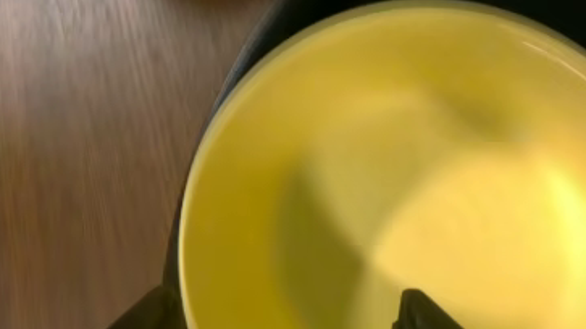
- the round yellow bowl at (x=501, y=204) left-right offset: right 6 centimetres
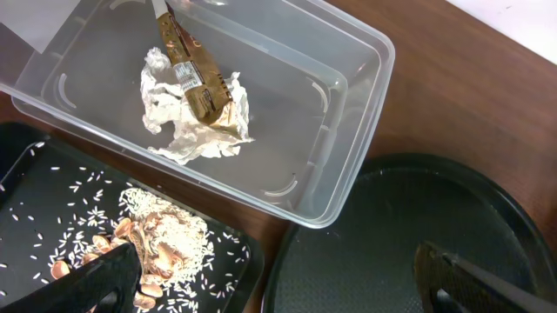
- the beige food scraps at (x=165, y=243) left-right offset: left 11 centimetres
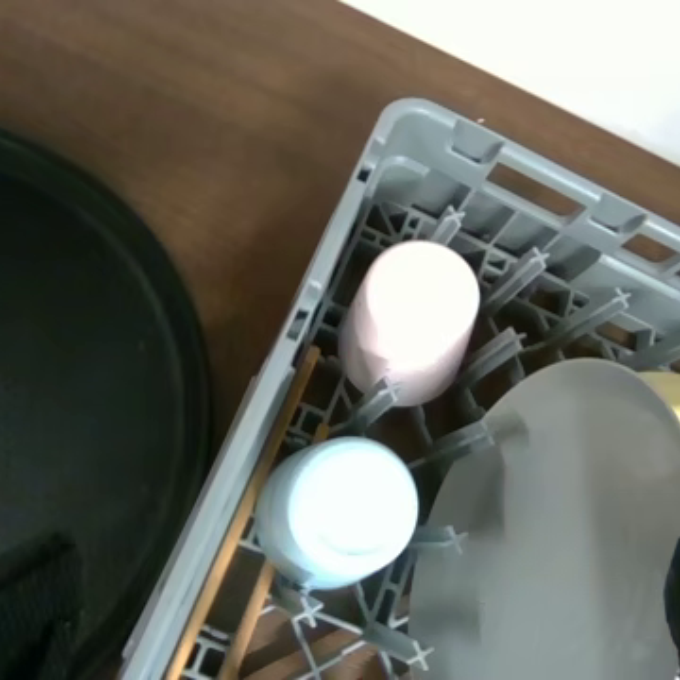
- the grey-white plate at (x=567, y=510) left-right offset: right 9 centimetres
